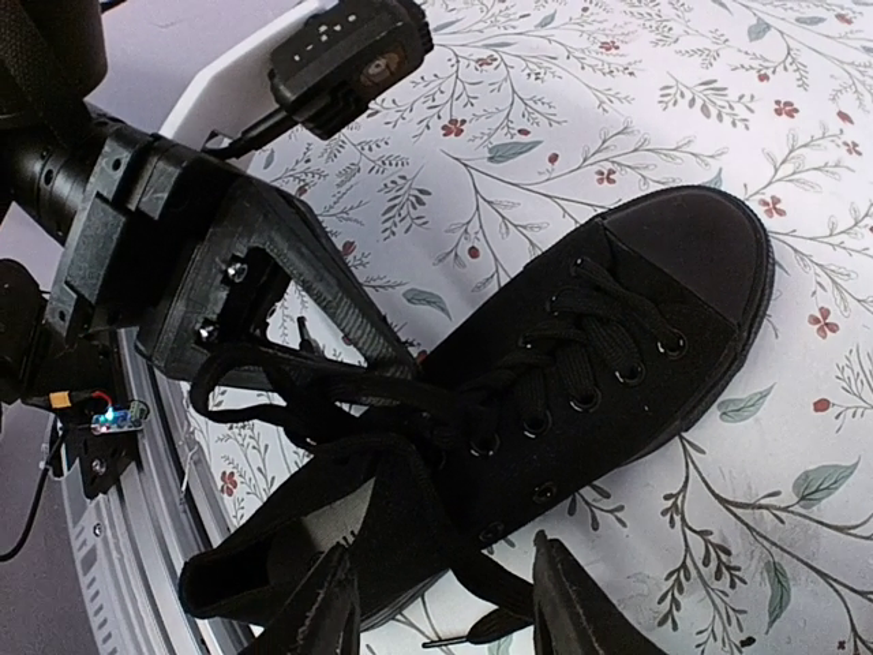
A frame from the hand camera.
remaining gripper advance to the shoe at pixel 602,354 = 2.1 inches
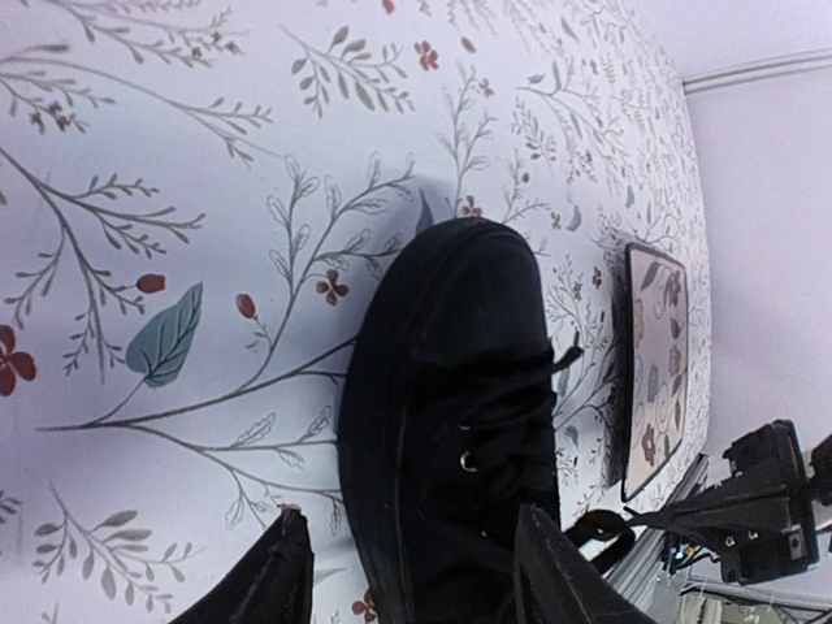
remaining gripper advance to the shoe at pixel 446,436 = 2.0 inches
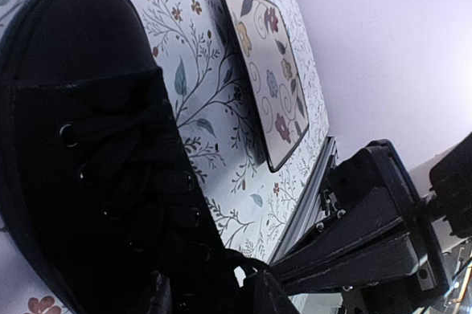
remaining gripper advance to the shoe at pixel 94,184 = 0.6 inches
